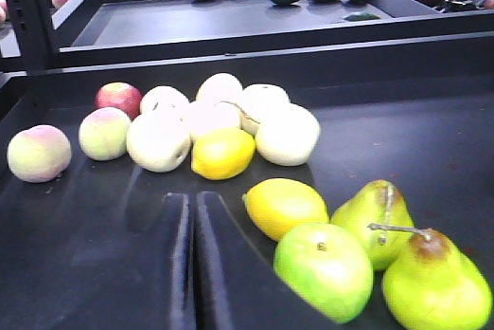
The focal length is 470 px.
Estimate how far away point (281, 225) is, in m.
0.463
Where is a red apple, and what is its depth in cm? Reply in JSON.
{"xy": [118, 95], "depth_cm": 74.1}
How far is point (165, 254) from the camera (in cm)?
8.6
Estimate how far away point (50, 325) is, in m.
0.430
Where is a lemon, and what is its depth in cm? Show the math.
Location: (280, 204)
Endpoints: (251, 218), (318, 192)
Apparent span = √((318 - 251)² + (218 - 192)²) = 72 px
Physical span ≈ 7.4 cm
Distance from the camera = focal length × physical span / apparent span = 470 × 7.4 / 72 = 48.3 cm
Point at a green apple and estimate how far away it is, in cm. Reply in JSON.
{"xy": [320, 261], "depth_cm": 37.8}
